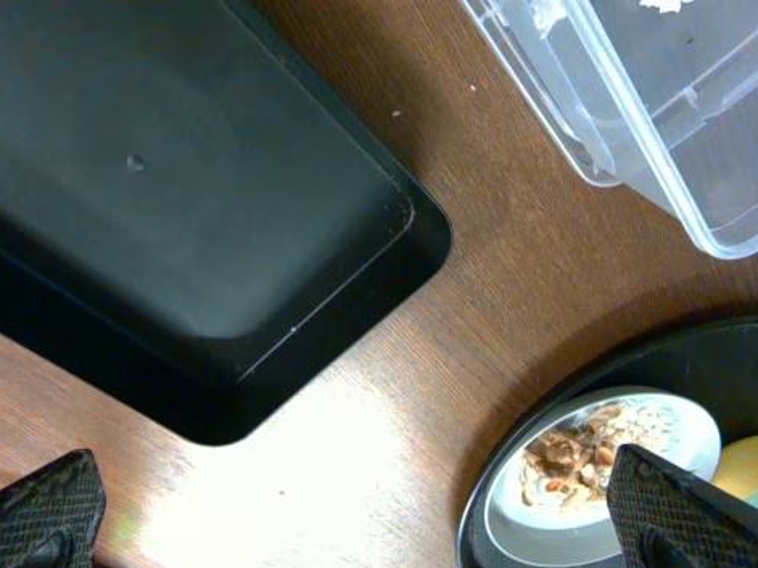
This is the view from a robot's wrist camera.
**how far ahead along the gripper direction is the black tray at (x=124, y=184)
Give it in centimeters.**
18.9 cm

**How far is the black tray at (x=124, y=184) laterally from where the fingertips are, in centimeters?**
11.9 cm left

